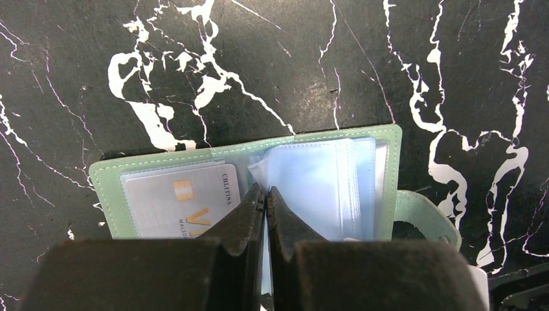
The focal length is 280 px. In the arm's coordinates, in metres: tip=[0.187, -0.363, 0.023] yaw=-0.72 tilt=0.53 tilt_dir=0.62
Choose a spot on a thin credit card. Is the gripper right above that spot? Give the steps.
Thin credit card: at (180, 201)
Spot straight below the gripper: (263, 186)
Offset right in the picture ≈ -0.044 m
Offset up in the picture ≈ -0.004 m
Picture right, in the arm's axes = (cos(yaw), sin(yaw)) = (cos(-0.72), sin(-0.72)) = (0.752, -0.659)
Picture up, in the arm's axes = (-sin(yaw), cos(yaw)) = (0.659, 0.752)
Move = offset right × picture right + offset up × picture up = -0.044 × (0.752, -0.659) + (-0.004) × (0.659, 0.752) = (-0.036, 0.026) m
Goal = tip + move = (0.187, -0.363) + (-0.036, 0.026) = (0.151, -0.337) m
Length of the move = √((-0.036)² + 0.026²) = 0.044 m
Lined up (within 0.02 m)? 0.044 ≥ 0.02, so no
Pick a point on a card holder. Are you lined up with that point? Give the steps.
Card holder: at (404, 204)
Spot straight below the gripper: (263, 186)
Offset right in the picture ≈ 0.086 m
Offset up in the picture ≈ -0.016 m
Picture right, in the arm's axes = (cos(yaw), sin(yaw)) = (cos(-0.72), sin(-0.72)) = (0.752, -0.659)
Picture up, in the arm's axes = (-sin(yaw), cos(yaw)) = (0.659, 0.752)
Move = offset right × picture right + offset up × picture up = 0.086 × (0.752, -0.659) + (-0.016) × (0.659, 0.752) = (0.054, -0.069) m
Goal = tip + move = (0.187, -0.363) + (0.054, -0.069) = (0.241, -0.432) m
Length of the move = √(0.054² + (-0.069)²) = 0.088 m
Lined up (within 0.02 m)? 0.088 ≥ 0.02, so no
